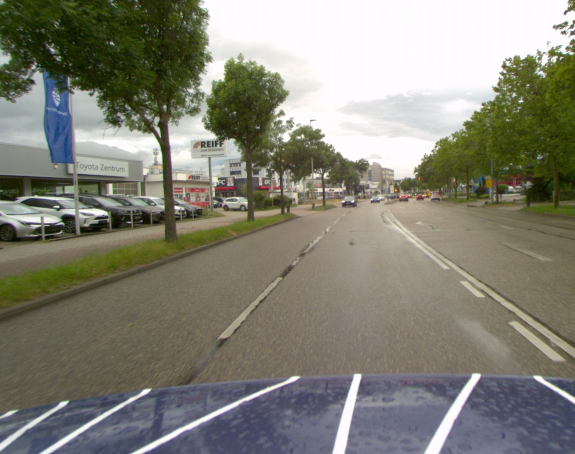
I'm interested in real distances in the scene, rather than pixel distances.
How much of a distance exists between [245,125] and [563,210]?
2002 cm

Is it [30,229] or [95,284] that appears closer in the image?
[95,284]

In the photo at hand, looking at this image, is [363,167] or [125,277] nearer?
[125,277]

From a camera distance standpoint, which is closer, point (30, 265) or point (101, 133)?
point (30, 265)

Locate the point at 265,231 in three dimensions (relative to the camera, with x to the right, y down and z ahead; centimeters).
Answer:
(-90, 18, 1785)

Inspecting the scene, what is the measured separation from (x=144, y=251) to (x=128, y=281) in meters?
1.92

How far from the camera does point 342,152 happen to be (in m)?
45.2

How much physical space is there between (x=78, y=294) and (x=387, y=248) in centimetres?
740

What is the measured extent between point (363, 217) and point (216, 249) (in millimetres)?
14363

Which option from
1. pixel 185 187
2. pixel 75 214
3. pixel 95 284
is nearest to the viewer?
pixel 95 284

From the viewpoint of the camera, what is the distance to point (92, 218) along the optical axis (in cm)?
1807

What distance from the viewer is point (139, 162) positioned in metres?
28.0

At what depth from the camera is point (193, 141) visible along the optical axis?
30285mm

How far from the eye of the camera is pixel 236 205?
140 feet

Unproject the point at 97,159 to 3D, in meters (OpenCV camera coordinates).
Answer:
(-11.33, -4.28, 24.35)

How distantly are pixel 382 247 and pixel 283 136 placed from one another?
1689 centimetres

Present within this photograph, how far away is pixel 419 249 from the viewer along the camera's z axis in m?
9.89

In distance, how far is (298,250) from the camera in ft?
37.3

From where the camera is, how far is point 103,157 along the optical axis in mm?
25015

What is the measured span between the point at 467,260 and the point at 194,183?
45651 mm

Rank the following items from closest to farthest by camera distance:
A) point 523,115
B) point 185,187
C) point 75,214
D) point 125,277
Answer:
1. point 125,277
2. point 75,214
3. point 523,115
4. point 185,187

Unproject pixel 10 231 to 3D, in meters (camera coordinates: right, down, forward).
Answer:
(-9.83, 0.05, 15.33)

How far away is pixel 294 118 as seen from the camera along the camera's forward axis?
1013 inches
